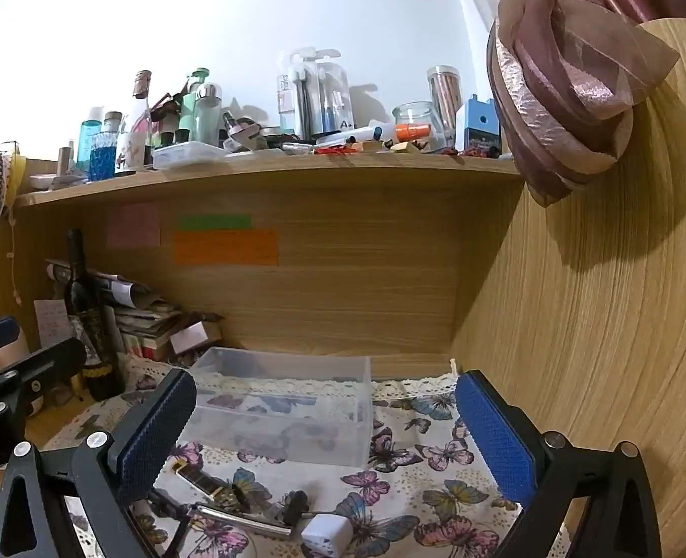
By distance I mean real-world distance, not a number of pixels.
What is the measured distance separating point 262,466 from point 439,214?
1.522 feet

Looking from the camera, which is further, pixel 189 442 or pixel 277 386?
pixel 277 386

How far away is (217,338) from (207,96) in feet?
1.355

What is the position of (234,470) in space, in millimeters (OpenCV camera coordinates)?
(-125, 224, 299)

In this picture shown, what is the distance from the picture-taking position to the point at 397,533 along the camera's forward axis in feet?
0.714

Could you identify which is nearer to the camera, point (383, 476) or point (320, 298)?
point (383, 476)

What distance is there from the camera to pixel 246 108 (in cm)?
49.3

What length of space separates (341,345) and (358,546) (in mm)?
373

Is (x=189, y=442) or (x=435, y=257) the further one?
(x=435, y=257)

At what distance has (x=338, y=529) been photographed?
0.203m

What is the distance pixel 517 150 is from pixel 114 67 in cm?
82.9

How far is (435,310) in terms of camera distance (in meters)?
0.540

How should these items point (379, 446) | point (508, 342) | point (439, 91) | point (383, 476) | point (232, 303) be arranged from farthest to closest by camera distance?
1. point (232, 303)
2. point (439, 91)
3. point (379, 446)
4. point (508, 342)
5. point (383, 476)

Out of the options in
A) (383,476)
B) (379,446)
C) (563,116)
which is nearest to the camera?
(563,116)

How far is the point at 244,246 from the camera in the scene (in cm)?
52.4

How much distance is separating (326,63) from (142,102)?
29.6cm

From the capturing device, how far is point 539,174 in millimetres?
160

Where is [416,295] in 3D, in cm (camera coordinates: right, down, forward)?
(13.0, 2.8, 53.6)

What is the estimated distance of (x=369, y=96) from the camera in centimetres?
48.8

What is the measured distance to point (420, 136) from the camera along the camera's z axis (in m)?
0.315

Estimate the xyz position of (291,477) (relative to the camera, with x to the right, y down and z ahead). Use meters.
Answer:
(-0.056, 0.226, 0.301)

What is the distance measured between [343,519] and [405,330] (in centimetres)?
37.2

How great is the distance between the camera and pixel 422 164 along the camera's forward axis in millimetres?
289
